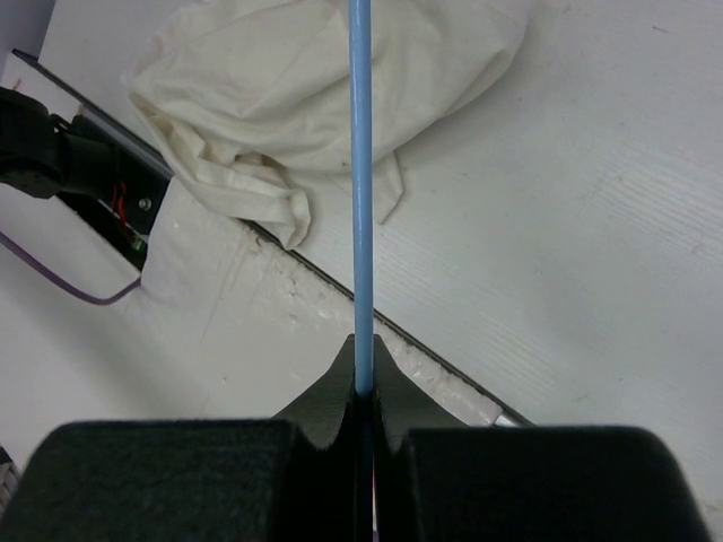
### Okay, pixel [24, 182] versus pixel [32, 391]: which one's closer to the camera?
Pixel [24, 182].

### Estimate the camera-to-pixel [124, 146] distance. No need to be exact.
About 52 cm.

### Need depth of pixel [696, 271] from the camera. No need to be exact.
About 28 cm.

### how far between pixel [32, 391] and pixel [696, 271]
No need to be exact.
About 79 cm.

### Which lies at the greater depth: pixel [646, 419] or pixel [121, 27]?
Pixel [121, 27].

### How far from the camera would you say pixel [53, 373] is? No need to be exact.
About 60 cm.

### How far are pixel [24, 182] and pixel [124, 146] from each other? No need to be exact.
About 12 cm.

